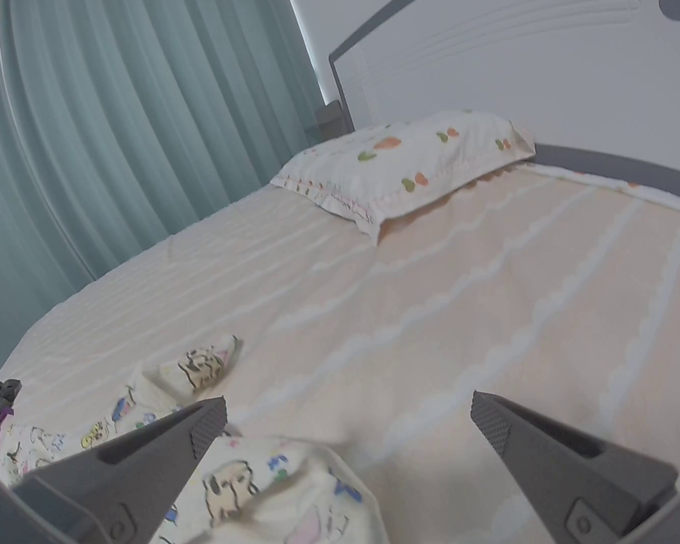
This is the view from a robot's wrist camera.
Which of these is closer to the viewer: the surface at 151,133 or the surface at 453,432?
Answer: surface at 453,432
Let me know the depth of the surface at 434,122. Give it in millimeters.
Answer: 419
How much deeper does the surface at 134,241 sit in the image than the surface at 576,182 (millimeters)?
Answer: 913
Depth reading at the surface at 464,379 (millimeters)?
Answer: 155
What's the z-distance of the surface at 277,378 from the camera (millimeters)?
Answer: 207
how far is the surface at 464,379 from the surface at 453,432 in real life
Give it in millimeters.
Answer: 37
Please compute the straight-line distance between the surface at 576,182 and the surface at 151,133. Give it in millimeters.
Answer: 1632
